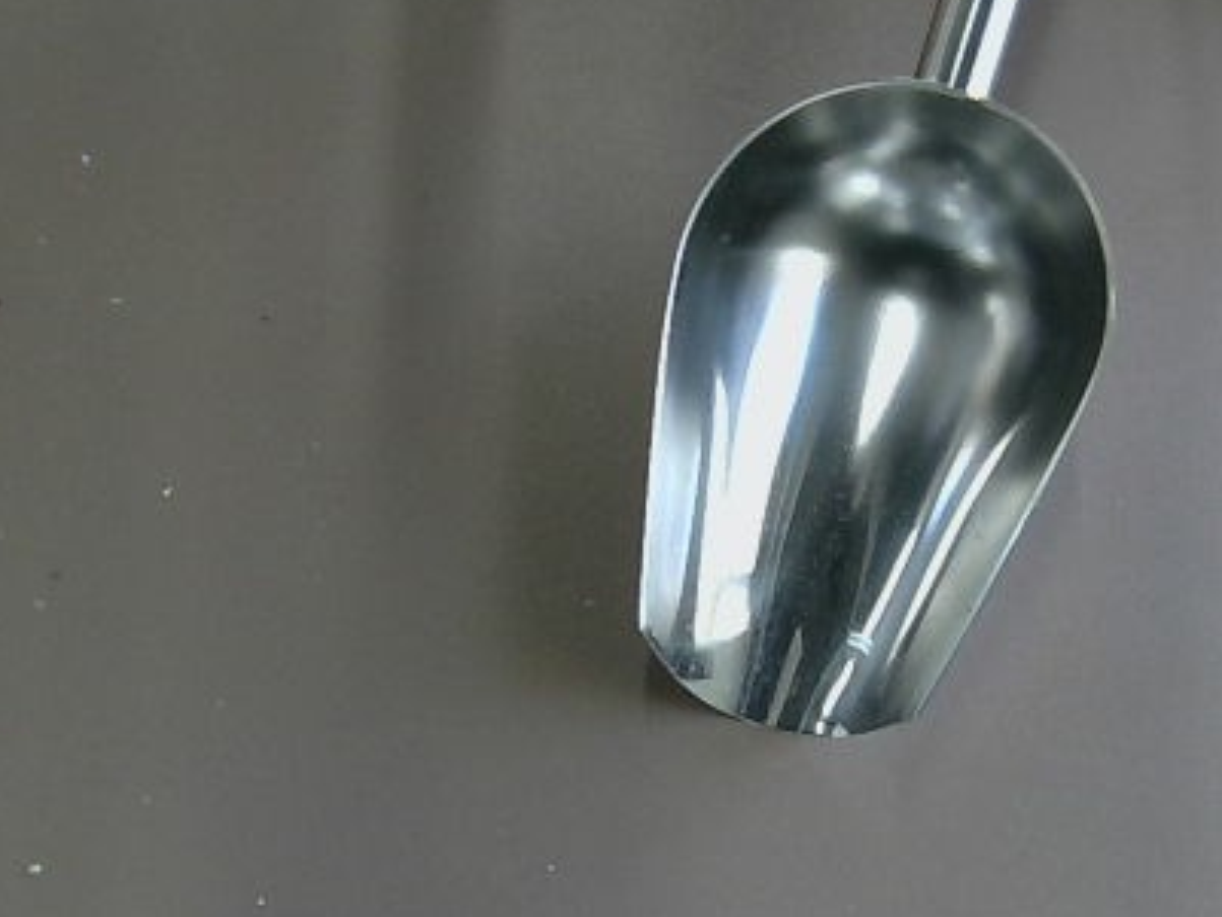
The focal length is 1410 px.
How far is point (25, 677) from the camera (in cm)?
34.4
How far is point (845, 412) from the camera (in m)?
0.322
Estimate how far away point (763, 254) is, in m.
0.318
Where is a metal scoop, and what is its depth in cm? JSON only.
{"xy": [870, 467], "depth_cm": 32.0}
